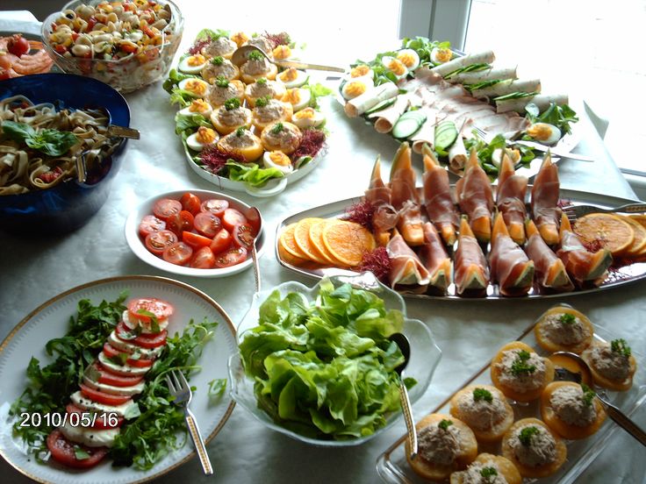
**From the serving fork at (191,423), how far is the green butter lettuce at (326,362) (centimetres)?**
Straight line: 16.8 cm.

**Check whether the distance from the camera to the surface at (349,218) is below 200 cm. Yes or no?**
yes

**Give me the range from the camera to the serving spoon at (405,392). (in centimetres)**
Looks like 93.8 cm.

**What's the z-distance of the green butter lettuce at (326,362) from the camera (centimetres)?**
About 96.0 cm.

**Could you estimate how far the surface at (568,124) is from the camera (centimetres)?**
Somewhere near 141.5 cm.

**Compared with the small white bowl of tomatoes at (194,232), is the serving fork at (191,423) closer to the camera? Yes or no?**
yes

